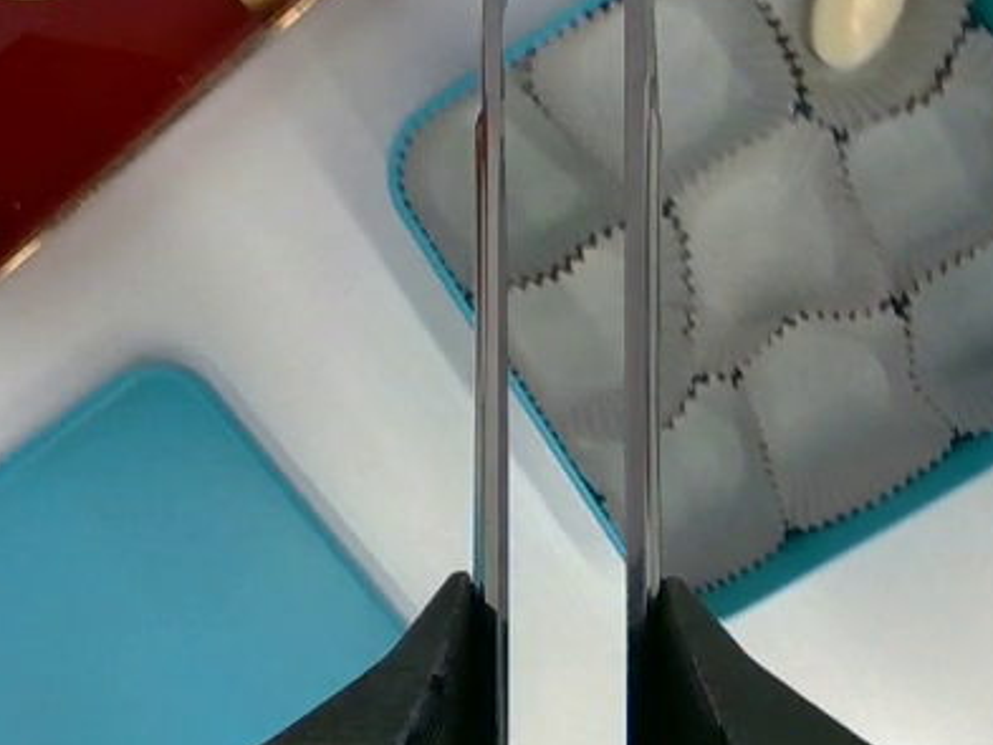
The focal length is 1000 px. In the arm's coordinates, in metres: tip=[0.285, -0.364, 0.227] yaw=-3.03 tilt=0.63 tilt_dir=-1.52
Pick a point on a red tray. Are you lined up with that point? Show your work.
Red tray: at (26, 66)
Spot straight below the gripper: (546, 400)
Gap right in the image: about -0.166 m
Gap up in the image: about 0.105 m
Image right, in the arm's axes = (cos(yaw), sin(yaw)) = (cos(-3.03), sin(-3.03)) = (-0.994, -0.111)
Image up, in the arm's axes = (-sin(yaw), cos(yaw)) = (0.111, -0.994)
Move = gap right * image right + gap up * image up = -0.166 * (-0.994, -0.111) + 0.105 * (0.111, -0.994) = (0.177, -0.086) m
New position = tip + move = (0.285, -0.364) + (0.177, -0.086) = (0.462, -0.450) m
Length of the move = sqrt(0.177^2 + (-0.086)^2) = 0.197 m
Lined up (within 0.02 m)? 0.197 >= 0.02, so no
